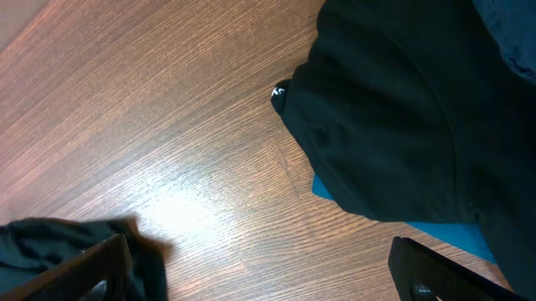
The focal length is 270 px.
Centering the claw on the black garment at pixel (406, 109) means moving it ten centimetres to the right and two centimetres up.
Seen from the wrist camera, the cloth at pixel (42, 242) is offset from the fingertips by twenty-eight centimetres to the left.
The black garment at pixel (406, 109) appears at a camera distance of nineteen centimetres.
